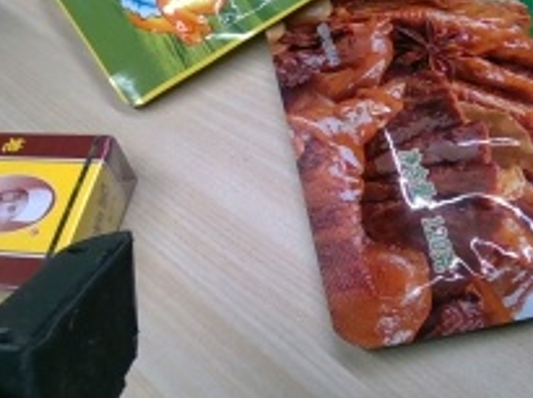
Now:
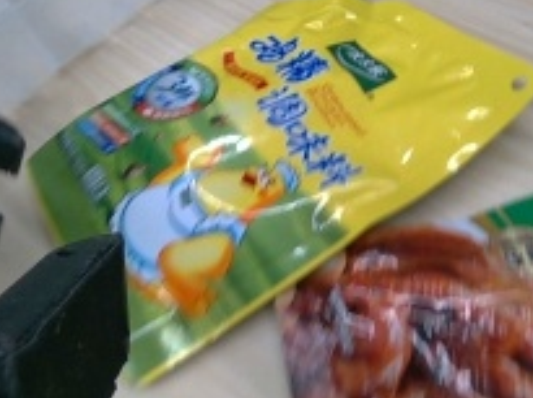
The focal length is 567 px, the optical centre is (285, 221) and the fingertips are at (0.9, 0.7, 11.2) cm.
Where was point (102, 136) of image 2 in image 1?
out of view
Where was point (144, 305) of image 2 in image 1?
[142, 38]
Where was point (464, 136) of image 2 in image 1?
out of view
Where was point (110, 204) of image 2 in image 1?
out of view
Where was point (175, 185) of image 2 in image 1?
out of view
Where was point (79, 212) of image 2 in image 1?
out of view
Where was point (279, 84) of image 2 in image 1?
out of view
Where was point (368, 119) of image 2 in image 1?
out of view
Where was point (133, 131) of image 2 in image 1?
out of view
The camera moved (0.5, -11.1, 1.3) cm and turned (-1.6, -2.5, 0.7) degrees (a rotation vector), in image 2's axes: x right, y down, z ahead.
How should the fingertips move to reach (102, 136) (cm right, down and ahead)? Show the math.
In image 1: out of view, so can't triangulate
Depth ≈ 25.6 cm
Right of the camera = (x − centre x) × depth / focal length = (102 − 285) × 25.6 / 567 = -8.3 cm
Down from the camera = (y − centre y) × depth / focal length = (136 − 221) × 25.6 / 567 = -3.8 cm
Offset = (right, down, depth) − fingertips = (-8.3, -3.8, 25.6) − (0.9, 0.7, 11.2) = (-9.2, -4.5, 14.4) cm
Is that point where the fingertips would close? no
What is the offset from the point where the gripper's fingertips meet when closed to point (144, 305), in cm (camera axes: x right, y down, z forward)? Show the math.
In image 1: (142, 38)
Lens distortion: small
Corrected for the turn = (142, 38) rotated by (1.6, 2.5, -0.7) degrees = (165, 24)
Disparity in y = 24 − 305 = -281 px
Pixels from centre = 24 − 221 = -197 px
Depth = (focal length × move down − pixels from centre × move ahead) / disparity = (567 × (-11.1) − (-197) × 1.3) / (-281) = (-6293.7 − (-256.1)) / (-281) = -6037.6 / (-281) = 21.5 cm
Right of the camera = (x − centre x) × depth / focal length = (144 − 285) × 21.5 / 567 = -5.3 cm
Down from the camera = (y − centre y) × depth / focal length = (305 − 221) × 21.5 / 567 = 3.2 cm
Offset = (right, down, depth) − fingertips = (-5.3, 3.2, 21.5) − (0.9, 0.7, 11.2) = (-6.2, 2.5, 10.3) cm
Is that point where the fingertips would close? no
